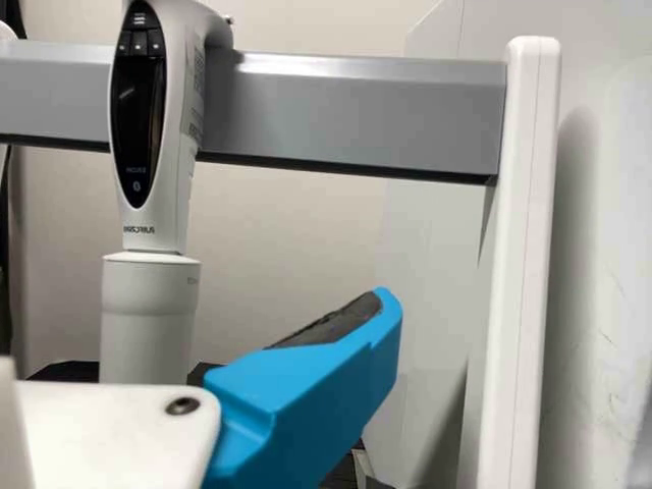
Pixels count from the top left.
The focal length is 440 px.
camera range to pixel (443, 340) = 30.2 cm.
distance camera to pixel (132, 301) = 16.5 cm.
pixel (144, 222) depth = 17.5 cm.
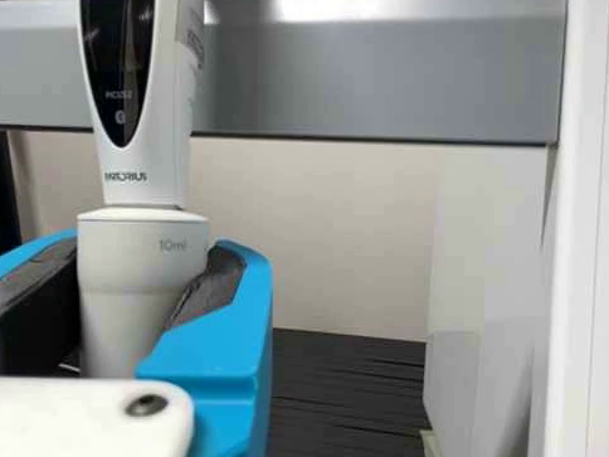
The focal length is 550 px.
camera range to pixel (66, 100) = 21.1 cm.
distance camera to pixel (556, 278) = 15.8 cm.
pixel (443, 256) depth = 44.9 cm.
